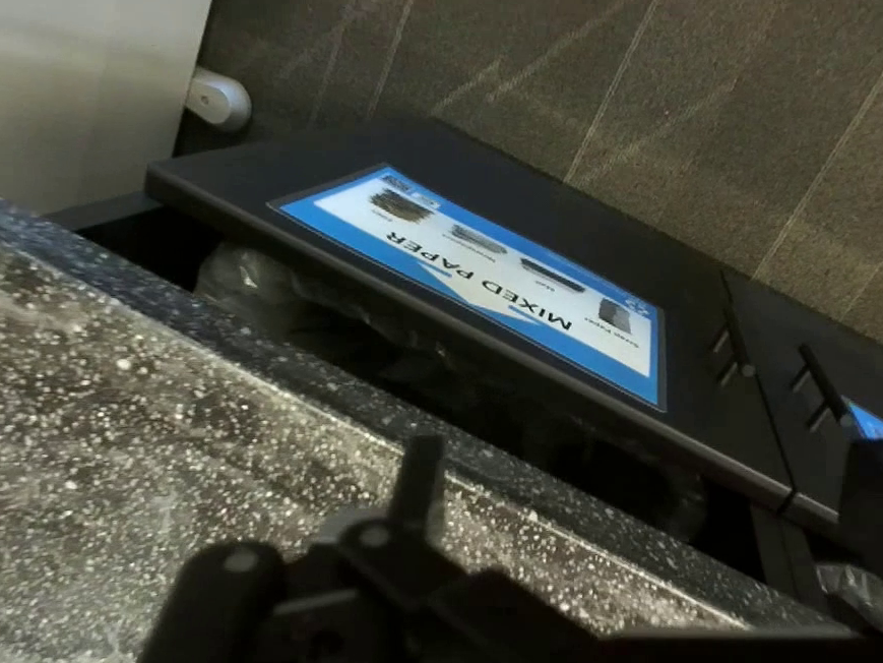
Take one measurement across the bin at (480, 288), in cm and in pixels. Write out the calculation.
True size ≈ 44.5 cm
Opposite edges: (240, 146), (763, 403)
Size in pixels = sqrt((763 - 240)^2 + (403 - 146)^2) = 583 px
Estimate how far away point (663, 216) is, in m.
1.060
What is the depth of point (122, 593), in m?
0.353
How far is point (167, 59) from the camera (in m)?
1.037
